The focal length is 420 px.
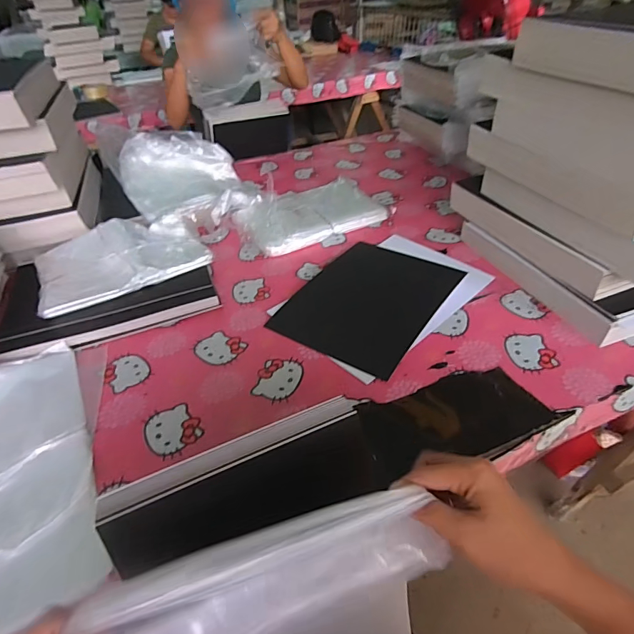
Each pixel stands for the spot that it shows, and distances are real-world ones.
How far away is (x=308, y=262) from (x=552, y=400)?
0.540 metres

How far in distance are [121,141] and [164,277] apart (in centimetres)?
58.0

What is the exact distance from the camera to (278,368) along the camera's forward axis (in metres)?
0.683

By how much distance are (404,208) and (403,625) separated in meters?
0.884

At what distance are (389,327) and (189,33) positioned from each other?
1273 millimetres

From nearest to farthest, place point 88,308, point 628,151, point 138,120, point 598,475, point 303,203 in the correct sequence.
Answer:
point 628,151 < point 88,308 < point 303,203 < point 598,475 < point 138,120

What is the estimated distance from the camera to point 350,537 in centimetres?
29.4

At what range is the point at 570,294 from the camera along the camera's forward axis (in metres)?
0.716

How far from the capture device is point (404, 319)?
74.7 centimetres

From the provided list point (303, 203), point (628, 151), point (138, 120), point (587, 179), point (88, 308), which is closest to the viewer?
point (628, 151)

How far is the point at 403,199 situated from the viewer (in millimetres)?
1136

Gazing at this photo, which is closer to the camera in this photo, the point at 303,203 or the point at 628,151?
the point at 628,151

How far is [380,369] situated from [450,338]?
5.73 inches

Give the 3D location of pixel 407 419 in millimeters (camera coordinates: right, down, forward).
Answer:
(129, 146, 597)

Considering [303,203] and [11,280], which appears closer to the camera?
[11,280]

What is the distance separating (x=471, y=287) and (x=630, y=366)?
0.280 meters

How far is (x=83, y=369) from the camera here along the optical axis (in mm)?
702

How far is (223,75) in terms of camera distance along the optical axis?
1.483 metres

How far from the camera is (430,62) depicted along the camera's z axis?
1.181 m

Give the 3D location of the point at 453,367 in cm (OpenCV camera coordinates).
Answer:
(21.8, 8.0, 66.7)

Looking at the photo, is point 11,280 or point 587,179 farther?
point 11,280

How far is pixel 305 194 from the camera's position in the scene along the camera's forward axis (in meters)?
1.123

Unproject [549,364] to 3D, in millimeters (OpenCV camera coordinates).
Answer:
(367, 75, 659)
